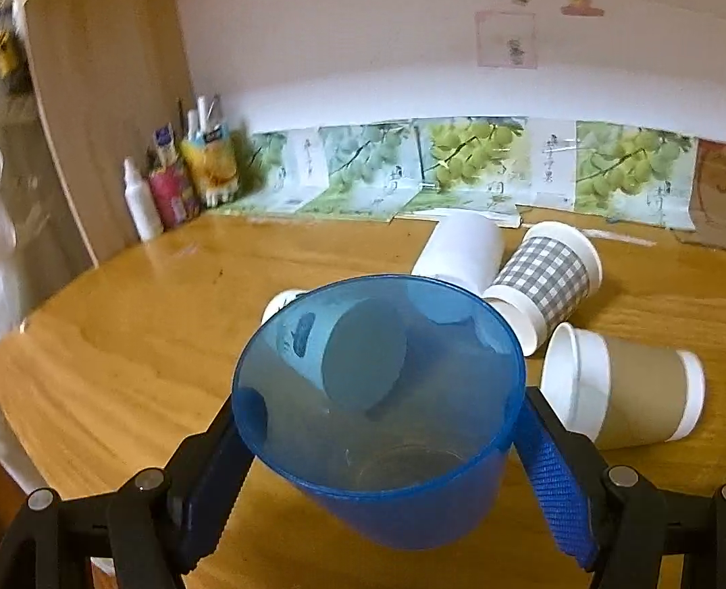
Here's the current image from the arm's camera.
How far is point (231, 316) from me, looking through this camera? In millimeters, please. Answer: Roughly 380 mm from the viewpoint.
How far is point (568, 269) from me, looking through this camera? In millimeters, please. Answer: Roughly 256 mm from the viewpoint.
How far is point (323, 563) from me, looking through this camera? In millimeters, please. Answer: Roughly 178 mm from the viewpoint.
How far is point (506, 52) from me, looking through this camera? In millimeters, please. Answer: Roughly 406 mm from the viewpoint.
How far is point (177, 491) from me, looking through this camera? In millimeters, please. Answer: Roughly 74 mm from the viewpoint.
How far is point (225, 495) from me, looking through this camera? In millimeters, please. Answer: Roughly 87 mm from the viewpoint.
